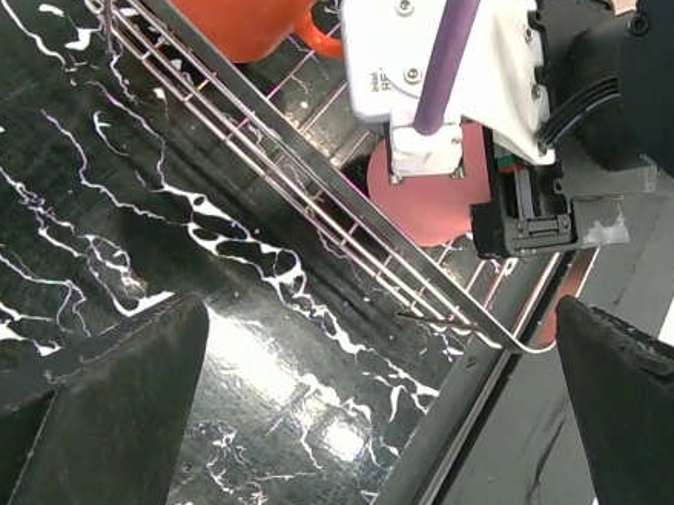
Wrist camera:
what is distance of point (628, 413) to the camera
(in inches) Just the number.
4.1
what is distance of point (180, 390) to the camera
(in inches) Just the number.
5.3
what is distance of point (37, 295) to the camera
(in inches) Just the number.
12.1
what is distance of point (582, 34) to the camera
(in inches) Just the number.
8.1
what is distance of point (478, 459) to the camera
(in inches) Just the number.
16.0
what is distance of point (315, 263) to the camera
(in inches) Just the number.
14.9
